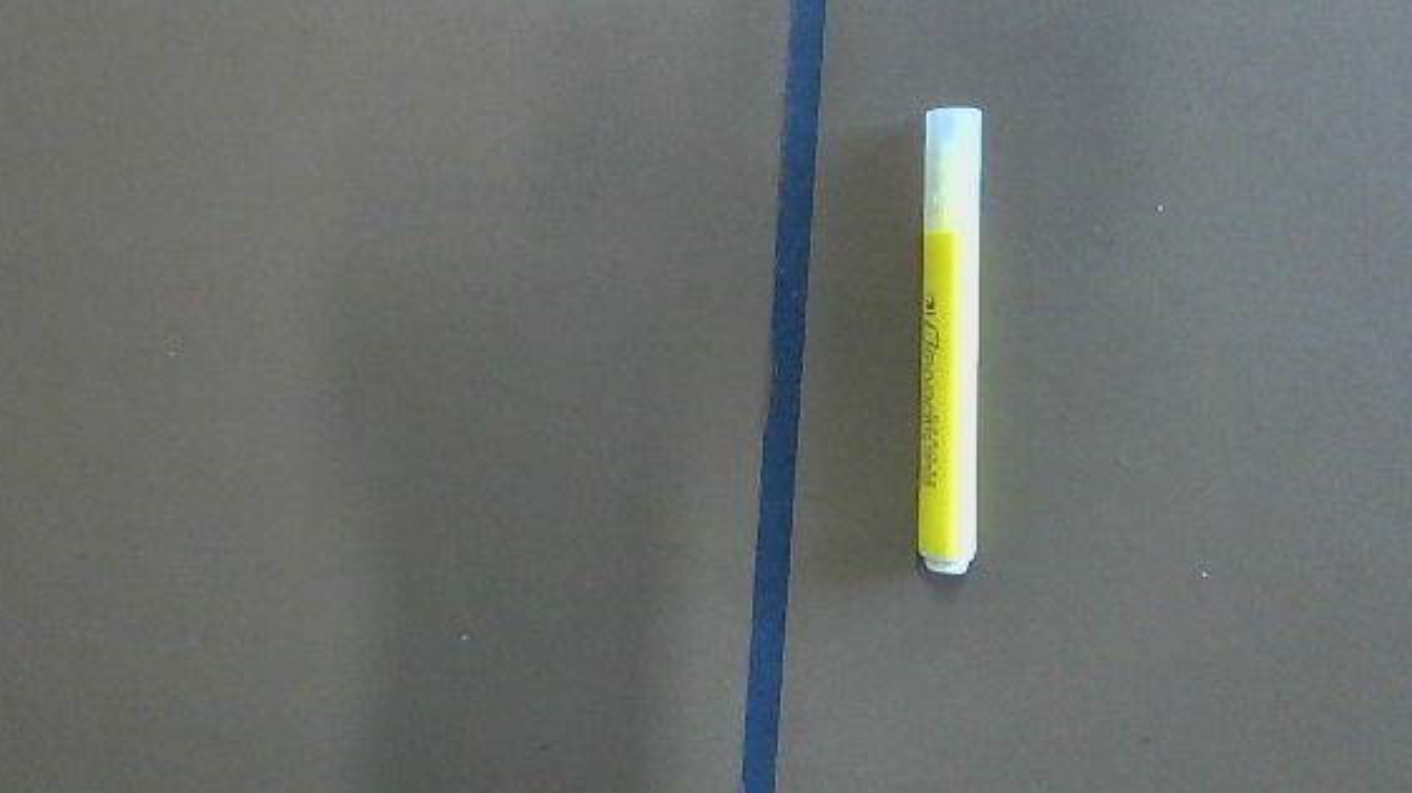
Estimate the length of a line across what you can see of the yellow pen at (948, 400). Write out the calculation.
Physical size ≈ 13.2 cm
Edges: (946, 572), (952, 109)
Size in pixels = sqrt((952 - 946)^2 + (572 - 109)^2) = 463 px
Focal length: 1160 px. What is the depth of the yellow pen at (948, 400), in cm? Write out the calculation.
Distance from the camera = focal length * physical size / size in pixels = 1160 * 13.2 / 463 = 33.1 cm
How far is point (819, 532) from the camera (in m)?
0.348
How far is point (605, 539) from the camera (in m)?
0.357
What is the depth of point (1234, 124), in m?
0.332
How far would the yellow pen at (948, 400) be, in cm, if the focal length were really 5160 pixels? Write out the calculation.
Distance from the camera = focal length * physical size / size in pixels = 5160 * 13.2 / 463 = 147.1 cm
